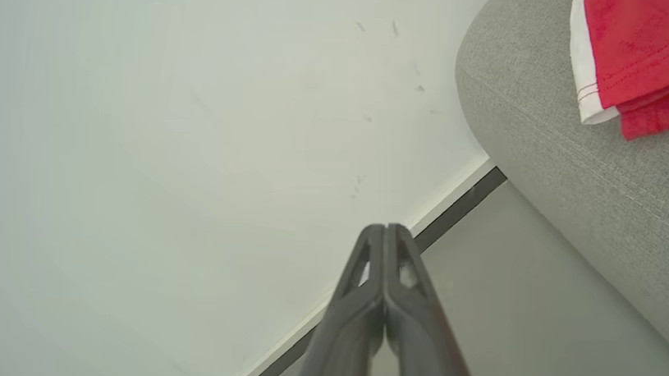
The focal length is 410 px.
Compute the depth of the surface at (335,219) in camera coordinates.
Roughly 72.0 centimeters.
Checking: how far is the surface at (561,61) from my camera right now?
Roughly 27.1 centimeters.
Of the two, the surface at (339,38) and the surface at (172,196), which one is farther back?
The surface at (172,196).
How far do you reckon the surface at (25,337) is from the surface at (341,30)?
Roughly 82.6 centimeters.
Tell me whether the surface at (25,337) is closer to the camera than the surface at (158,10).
No.
